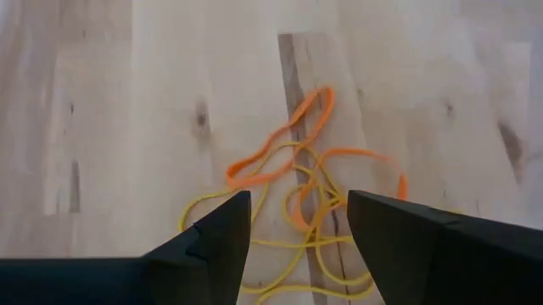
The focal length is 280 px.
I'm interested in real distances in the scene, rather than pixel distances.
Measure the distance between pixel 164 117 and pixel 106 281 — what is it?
133 millimetres

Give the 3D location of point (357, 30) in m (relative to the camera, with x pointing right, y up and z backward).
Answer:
(0.055, 0.082, -0.179)

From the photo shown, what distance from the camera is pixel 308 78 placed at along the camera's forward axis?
16.8 cm

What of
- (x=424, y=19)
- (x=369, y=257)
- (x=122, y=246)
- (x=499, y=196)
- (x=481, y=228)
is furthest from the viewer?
(x=424, y=19)

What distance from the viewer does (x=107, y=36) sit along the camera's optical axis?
6.53 inches

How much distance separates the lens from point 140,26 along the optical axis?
0.169 m

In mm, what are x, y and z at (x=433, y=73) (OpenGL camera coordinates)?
(103, 52, -175)

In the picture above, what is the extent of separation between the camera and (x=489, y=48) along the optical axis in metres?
0.182

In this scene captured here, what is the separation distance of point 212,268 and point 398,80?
0.161m

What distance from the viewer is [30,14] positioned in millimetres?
166

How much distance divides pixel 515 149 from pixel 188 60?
20.7 cm

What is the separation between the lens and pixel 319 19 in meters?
0.179

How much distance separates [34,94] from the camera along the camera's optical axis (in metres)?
0.154

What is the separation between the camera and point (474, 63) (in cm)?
17.9

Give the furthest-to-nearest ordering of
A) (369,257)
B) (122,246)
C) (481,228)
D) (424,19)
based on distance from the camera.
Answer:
1. (424,19)
2. (122,246)
3. (369,257)
4. (481,228)

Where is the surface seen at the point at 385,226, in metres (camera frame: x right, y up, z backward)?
(0.033, -0.021, -0.081)

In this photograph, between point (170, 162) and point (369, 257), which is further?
point (170, 162)

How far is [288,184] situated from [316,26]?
0.105m

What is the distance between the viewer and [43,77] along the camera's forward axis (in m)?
0.157

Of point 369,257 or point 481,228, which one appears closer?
point 481,228

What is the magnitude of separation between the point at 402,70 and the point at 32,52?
8.85 inches

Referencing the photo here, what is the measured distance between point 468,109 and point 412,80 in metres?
0.039

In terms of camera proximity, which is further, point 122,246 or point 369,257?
point 122,246
